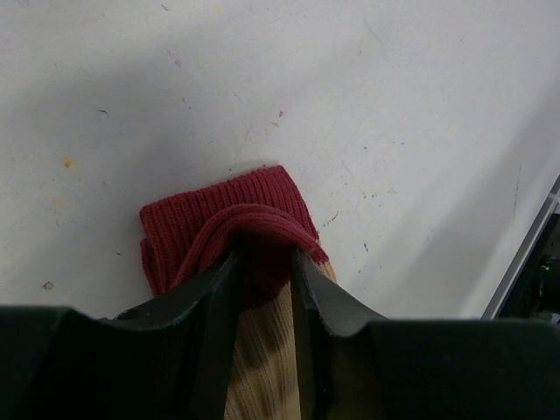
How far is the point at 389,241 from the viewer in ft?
0.777

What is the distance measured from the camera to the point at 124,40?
5.02 inches

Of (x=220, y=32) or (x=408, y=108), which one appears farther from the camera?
(x=408, y=108)

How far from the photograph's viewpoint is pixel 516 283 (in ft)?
1.258

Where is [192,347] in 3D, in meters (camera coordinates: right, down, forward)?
(-0.017, 0.027, 0.069)

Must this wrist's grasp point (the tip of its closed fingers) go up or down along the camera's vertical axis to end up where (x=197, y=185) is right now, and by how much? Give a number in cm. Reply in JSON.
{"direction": "up", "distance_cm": 2.9}

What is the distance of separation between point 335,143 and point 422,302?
0.156 meters

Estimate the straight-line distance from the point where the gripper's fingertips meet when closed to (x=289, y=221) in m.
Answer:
0.017

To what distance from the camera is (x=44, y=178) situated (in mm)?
116

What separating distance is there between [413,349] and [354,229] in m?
0.185

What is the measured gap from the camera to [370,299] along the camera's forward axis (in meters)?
0.229

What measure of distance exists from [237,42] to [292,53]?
32 mm

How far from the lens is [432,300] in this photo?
0.279m

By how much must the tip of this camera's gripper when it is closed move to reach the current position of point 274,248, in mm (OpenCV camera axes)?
(4, -2, 1)

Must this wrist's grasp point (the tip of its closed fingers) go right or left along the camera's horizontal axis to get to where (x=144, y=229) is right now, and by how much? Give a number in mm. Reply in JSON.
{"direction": "left", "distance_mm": 47}

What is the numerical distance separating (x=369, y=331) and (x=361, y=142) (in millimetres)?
190

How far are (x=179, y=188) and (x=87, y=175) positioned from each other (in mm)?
35

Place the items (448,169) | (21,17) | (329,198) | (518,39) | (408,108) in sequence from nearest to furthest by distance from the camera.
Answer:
1. (21,17)
2. (329,198)
3. (408,108)
4. (448,169)
5. (518,39)

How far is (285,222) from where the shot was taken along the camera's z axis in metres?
0.146

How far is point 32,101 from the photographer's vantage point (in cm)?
11.3

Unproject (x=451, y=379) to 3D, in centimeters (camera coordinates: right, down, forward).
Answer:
(1.6, 1.5, 3.0)

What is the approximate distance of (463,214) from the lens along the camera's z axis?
0.982 feet

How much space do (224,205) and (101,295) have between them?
0.059 meters

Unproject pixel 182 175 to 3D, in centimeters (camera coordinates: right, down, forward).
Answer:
(-4.1, -1.6, 14.5)

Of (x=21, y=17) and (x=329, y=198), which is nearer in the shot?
(x=21, y=17)

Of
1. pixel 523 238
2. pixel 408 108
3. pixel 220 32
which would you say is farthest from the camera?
pixel 523 238

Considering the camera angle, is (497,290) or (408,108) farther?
(497,290)
